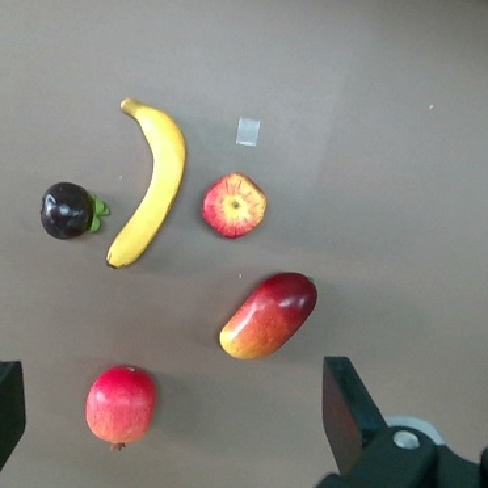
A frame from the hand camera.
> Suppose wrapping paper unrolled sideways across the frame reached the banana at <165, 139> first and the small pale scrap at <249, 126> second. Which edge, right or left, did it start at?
Left.
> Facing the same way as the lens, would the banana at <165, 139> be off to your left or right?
Left.
